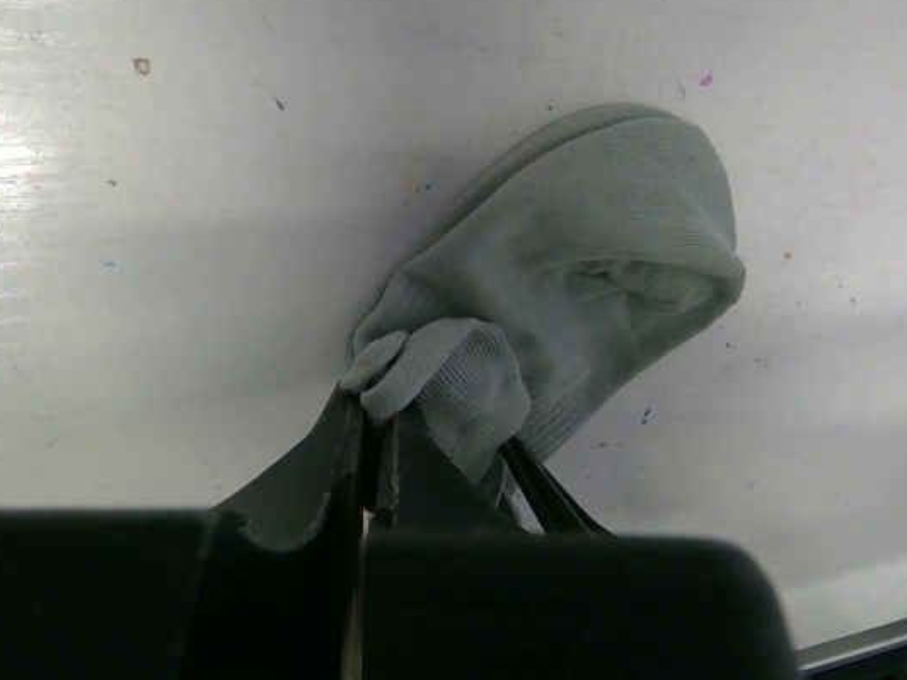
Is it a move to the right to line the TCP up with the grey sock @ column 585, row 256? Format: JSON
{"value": true}
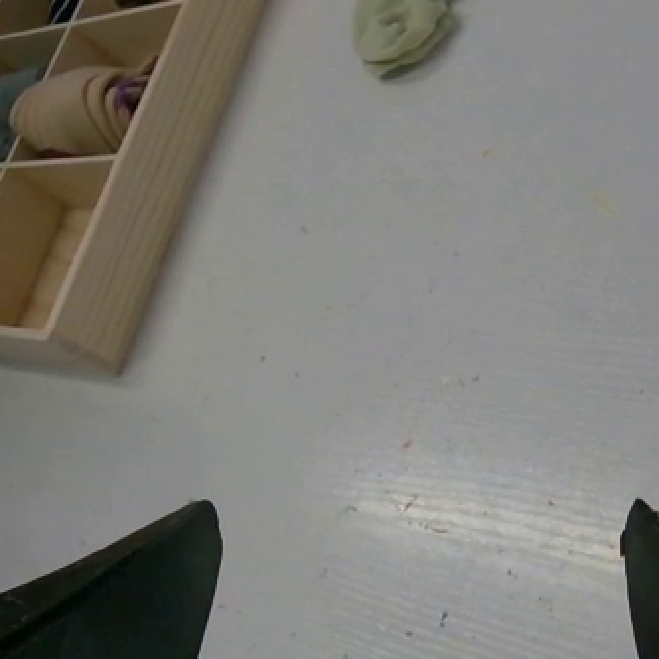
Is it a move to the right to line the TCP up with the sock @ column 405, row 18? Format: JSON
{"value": false}
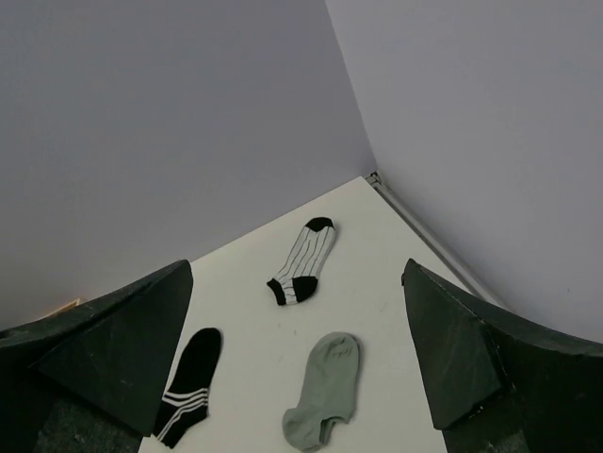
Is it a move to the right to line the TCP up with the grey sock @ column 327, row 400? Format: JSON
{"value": true}
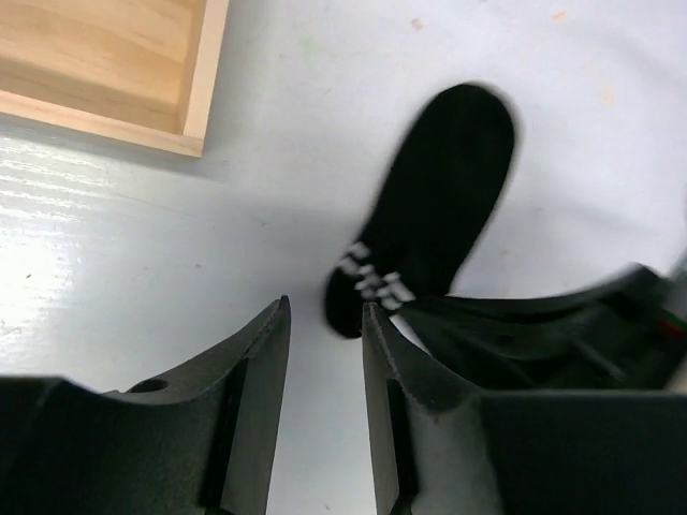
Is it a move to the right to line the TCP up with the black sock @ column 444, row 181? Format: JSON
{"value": true}
